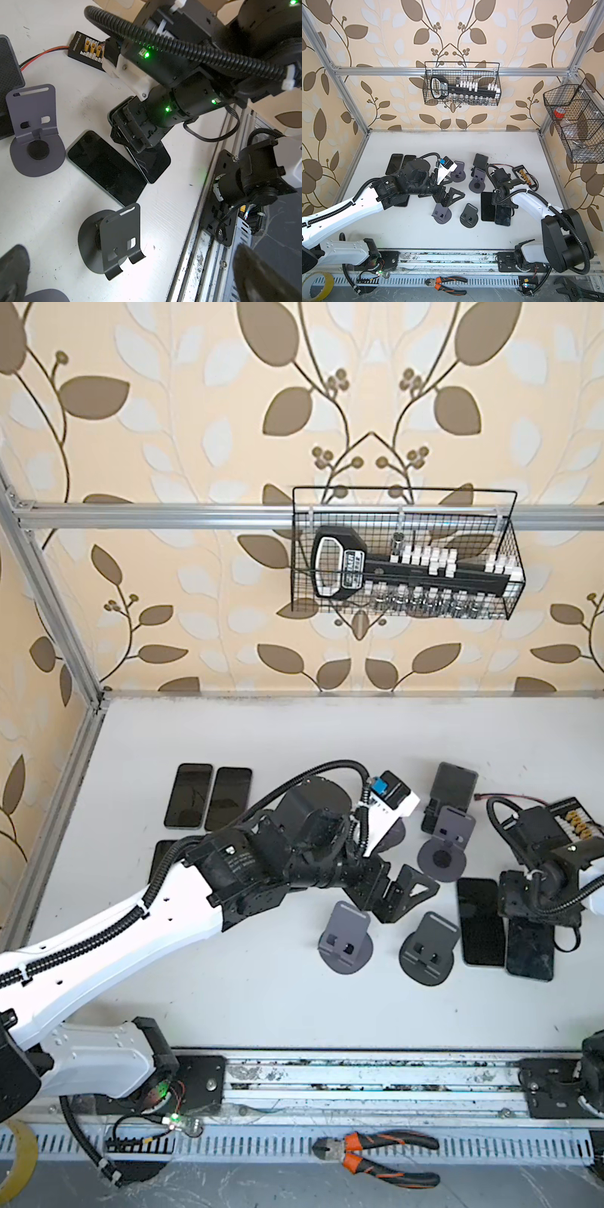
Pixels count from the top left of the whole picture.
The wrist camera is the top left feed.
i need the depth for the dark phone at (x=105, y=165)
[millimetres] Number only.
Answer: 370
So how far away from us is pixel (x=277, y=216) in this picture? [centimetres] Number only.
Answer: 50.6
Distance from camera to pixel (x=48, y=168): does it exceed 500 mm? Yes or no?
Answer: no
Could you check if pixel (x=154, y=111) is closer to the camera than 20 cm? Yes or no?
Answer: no
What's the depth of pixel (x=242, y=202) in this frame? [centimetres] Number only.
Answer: 41.0
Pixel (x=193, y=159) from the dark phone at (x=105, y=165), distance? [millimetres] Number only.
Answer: 204
